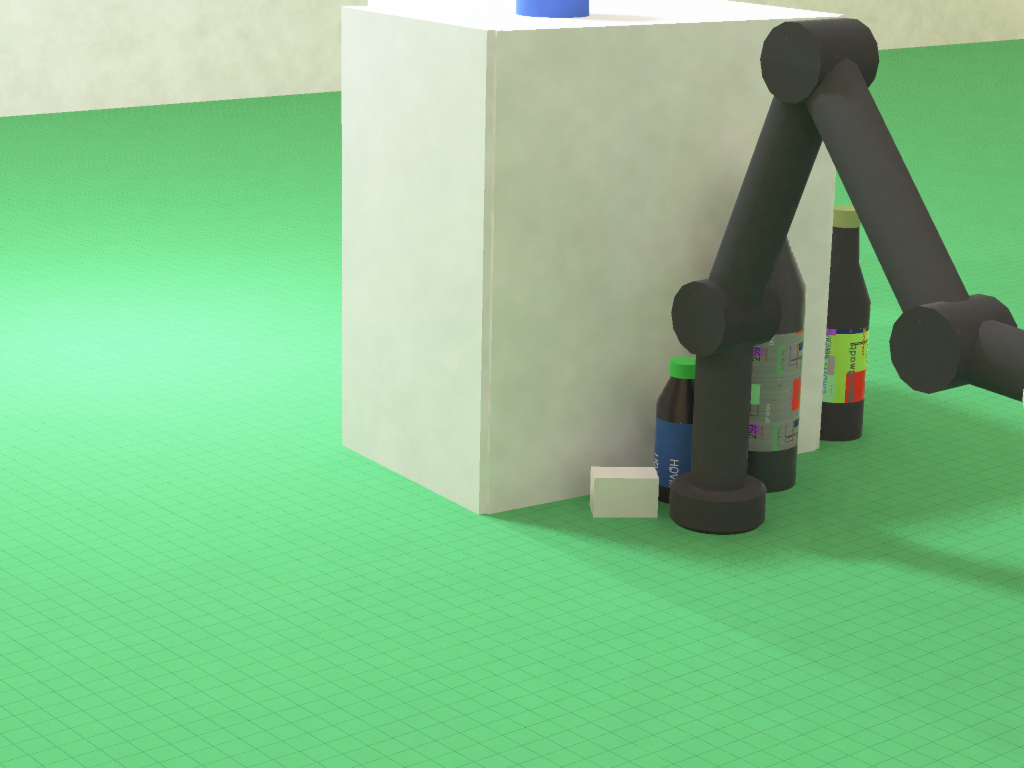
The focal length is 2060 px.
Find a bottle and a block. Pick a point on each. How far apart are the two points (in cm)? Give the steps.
Bottle: pixel (845, 333), depth ~ 203.0 cm
Block: pixel (624, 492), depth ~ 181.2 cm
Gap in the image plane ~ 27.2 cm
Depth gap = 203.0 - 181.2 = 21.8 cm
Distance = sqrt(gap in the image plane**2 + depth gap**2) = sqrt(27.2**2 + 21.8**2) = 34.9 cm
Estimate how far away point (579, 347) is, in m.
1.833
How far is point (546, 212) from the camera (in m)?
1.779
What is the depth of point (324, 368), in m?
2.297
